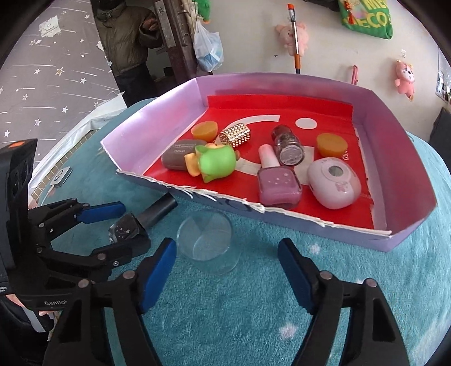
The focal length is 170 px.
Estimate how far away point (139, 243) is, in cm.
12.4
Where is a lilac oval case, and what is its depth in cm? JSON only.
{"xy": [334, 183], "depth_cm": 11.5}
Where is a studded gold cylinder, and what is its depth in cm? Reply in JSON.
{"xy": [235, 134], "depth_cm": 18.8}
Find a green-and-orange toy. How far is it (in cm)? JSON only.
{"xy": [216, 163], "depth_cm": 14.6}
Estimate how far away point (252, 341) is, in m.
0.081
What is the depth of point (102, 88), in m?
0.483
